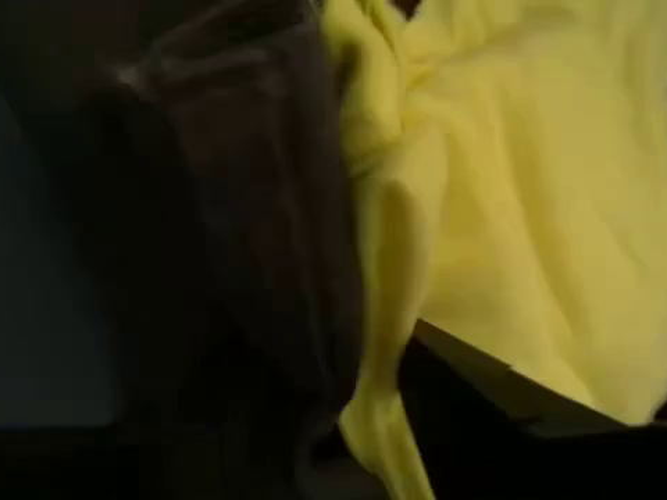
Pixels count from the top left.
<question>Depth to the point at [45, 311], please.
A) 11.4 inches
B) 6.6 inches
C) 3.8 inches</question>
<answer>C) 3.8 inches</answer>
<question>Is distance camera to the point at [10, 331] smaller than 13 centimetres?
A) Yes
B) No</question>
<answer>A) Yes</answer>
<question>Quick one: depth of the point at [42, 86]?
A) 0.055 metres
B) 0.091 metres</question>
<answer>B) 0.091 metres</answer>
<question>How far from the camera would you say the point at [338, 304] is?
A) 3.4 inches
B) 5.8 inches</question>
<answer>A) 3.4 inches</answer>
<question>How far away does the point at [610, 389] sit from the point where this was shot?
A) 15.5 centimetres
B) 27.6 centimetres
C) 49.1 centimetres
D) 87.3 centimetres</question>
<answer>A) 15.5 centimetres</answer>
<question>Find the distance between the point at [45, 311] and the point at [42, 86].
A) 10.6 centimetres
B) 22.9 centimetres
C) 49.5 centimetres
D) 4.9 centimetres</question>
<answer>D) 4.9 centimetres</answer>
